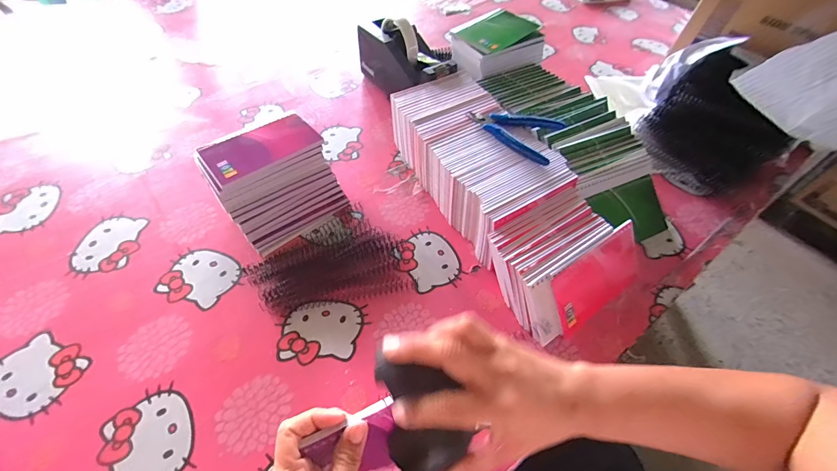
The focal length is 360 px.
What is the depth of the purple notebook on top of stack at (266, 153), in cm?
44.6
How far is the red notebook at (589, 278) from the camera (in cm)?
40.2
